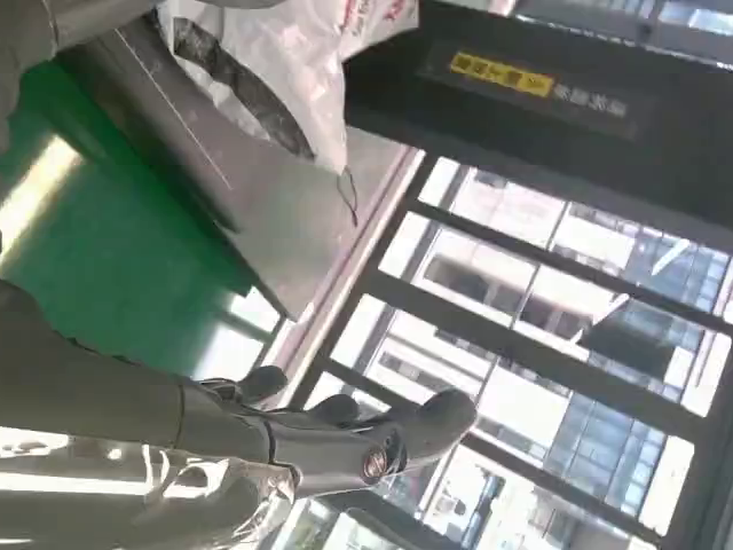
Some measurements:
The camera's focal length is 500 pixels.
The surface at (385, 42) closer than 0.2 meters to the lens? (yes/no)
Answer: no
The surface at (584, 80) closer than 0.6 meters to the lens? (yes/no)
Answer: yes
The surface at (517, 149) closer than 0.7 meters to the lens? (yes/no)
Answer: yes
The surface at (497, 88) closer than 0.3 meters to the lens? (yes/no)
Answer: no
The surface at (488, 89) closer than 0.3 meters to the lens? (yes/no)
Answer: no
